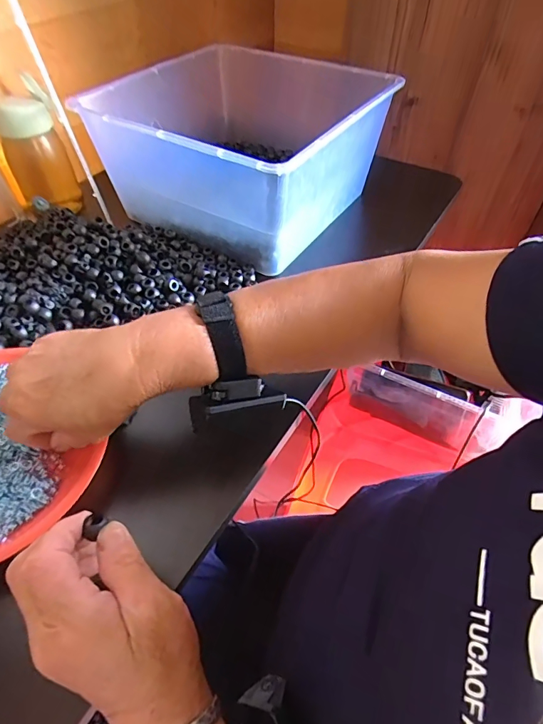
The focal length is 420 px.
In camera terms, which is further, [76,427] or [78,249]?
[78,249]

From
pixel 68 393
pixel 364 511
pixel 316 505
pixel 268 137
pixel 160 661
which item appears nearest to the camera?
pixel 160 661

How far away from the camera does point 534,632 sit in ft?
0.533

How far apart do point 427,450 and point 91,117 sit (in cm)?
63.9

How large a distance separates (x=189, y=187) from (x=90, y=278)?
146 millimetres

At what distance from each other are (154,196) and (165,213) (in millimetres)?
24

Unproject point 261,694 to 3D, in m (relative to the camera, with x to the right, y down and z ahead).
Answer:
(-0.006, 0.209, 0.265)

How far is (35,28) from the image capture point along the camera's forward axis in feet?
1.675

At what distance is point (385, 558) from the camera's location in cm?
30.5

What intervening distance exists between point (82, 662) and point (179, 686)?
2.09 inches

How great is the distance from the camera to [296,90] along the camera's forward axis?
632mm

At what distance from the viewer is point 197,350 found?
289 millimetres

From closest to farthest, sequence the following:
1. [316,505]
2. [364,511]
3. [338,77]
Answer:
[364,511]
[338,77]
[316,505]

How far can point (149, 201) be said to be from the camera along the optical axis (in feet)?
1.718

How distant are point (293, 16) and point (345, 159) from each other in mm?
779

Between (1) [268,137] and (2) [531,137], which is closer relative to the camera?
(2) [531,137]

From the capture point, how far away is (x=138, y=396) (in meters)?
0.288

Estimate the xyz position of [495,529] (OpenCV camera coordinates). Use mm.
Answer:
(118, 88, 222)

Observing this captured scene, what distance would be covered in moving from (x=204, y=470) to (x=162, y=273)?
22.5 cm

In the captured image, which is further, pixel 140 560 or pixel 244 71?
pixel 244 71

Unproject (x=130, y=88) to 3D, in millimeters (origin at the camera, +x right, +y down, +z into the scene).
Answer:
(-181, -350, 540)

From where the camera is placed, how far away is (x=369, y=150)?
0.573 meters

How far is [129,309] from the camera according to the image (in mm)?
434
